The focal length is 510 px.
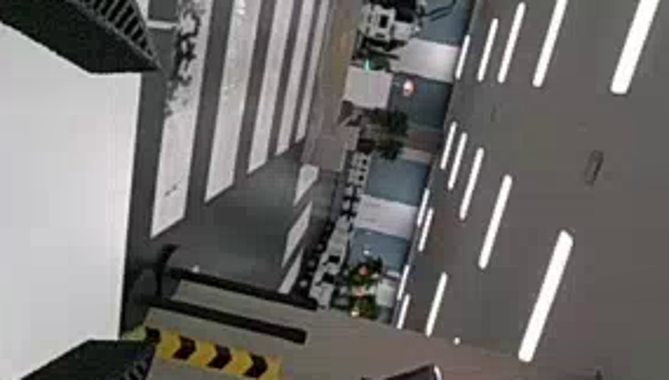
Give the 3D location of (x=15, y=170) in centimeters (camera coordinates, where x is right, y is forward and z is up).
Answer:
(-28.4, 45.4, 1.8)

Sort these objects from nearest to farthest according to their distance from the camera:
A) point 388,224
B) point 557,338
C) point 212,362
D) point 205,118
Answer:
point 212,362 → point 205,118 → point 557,338 → point 388,224

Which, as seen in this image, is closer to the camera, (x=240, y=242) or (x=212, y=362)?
(x=212, y=362)

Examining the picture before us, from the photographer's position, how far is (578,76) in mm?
4849

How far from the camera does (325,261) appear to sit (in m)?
10.46

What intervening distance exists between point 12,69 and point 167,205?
2407 millimetres

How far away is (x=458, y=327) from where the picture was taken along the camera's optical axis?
7033 millimetres

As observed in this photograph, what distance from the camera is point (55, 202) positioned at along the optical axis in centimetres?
52.2

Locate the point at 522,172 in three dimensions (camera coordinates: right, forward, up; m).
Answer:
(2.202, 5.948, 0.205)

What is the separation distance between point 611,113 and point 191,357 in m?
3.46

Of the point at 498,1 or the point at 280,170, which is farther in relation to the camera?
the point at 498,1

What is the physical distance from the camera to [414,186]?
15.58 m

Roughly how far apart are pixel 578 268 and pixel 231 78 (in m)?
2.86

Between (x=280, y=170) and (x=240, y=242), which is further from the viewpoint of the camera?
(x=280, y=170)

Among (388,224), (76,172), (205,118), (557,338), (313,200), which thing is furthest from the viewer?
(388,224)

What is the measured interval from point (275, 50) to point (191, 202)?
166.2 cm

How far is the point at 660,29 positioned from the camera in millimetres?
3440

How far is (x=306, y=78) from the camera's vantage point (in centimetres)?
573.1

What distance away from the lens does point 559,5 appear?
5945mm

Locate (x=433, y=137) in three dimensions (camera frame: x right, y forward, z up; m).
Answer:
(2.928, 15.159, 1.564)

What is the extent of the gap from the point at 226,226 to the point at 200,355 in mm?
1555

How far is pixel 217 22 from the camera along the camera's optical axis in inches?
111.25

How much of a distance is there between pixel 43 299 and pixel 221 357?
215.2cm
